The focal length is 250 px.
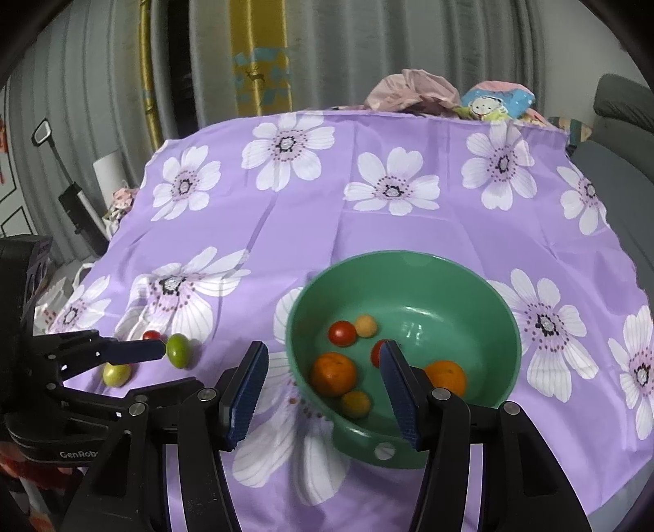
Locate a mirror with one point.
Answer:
(43, 133)

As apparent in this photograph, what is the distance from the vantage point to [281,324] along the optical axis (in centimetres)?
27.8

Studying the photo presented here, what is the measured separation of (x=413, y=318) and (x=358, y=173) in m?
0.44

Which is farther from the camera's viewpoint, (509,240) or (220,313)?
(509,240)

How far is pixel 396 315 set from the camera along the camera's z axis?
28.6 centimetres

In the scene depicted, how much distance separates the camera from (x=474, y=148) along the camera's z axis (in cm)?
49.4

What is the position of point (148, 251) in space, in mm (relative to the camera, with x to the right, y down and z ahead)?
(-402, -68, 468)

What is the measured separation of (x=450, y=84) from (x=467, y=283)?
55.4cm

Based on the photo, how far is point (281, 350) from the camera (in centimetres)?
25.1

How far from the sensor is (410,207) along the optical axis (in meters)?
0.52

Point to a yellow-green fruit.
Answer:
(117, 373)

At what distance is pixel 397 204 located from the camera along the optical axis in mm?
533

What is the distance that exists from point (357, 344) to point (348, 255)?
0.531 feet

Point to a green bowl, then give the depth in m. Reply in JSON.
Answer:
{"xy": [507, 323], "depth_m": 0.184}

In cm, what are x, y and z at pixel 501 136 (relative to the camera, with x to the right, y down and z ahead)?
(42.2, -34.7, 42.1)

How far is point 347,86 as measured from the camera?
828 millimetres

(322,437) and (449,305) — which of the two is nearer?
(322,437)

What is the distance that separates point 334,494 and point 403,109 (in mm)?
719

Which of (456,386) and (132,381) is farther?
(132,381)

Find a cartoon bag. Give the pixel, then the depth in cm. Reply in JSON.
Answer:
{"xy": [497, 102], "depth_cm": 40.9}

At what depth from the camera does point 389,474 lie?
15.9cm
